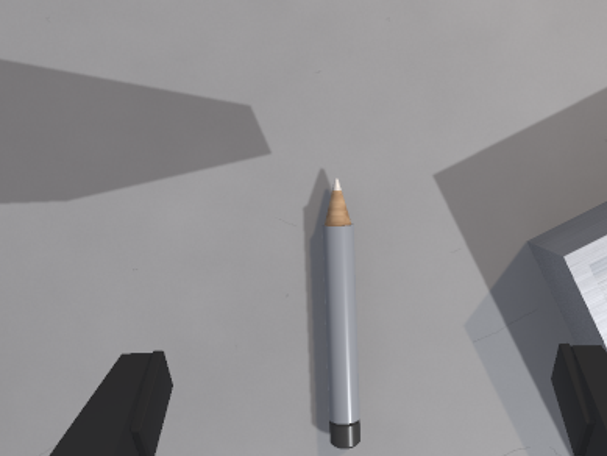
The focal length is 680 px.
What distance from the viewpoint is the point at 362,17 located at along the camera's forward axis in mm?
212

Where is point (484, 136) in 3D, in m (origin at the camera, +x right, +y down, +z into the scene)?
(0.058, -0.029, 0.214)

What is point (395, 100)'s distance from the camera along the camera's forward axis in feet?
0.70

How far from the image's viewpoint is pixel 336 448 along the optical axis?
0.743ft

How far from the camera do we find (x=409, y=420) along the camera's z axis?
22.4 centimetres

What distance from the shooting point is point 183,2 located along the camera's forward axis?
215 mm

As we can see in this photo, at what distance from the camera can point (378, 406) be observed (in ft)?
0.74

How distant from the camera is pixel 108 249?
223mm

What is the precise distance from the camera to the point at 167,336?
0.23 meters

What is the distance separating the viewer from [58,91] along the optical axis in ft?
0.72

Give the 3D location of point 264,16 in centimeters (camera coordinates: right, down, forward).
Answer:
(-1.2, -6.7, 21.4)

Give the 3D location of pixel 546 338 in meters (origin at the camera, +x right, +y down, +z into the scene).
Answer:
(0.081, 0.037, 0.219)

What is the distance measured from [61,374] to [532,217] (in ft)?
0.53
